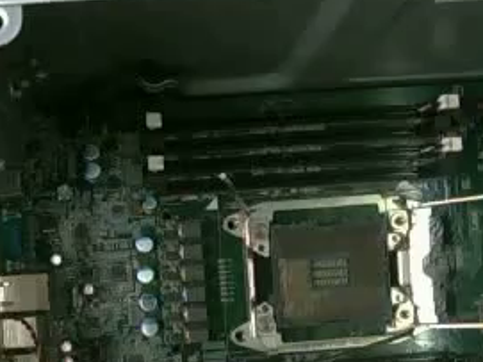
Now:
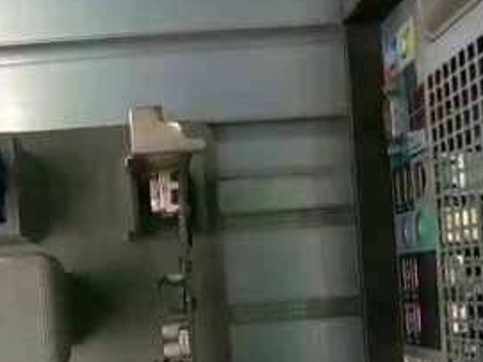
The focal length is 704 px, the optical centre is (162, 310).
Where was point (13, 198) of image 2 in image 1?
out of view
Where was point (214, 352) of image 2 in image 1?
out of view
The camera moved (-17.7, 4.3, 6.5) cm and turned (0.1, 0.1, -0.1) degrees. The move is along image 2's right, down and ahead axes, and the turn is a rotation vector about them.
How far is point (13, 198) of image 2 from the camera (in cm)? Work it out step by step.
In image 1: out of view, so can't triangulate
Estimated depth: about 25.8 cm
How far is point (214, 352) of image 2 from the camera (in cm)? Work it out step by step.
In image 1: out of view, so can't triangulate
Estimated depth: about 30.3 cm
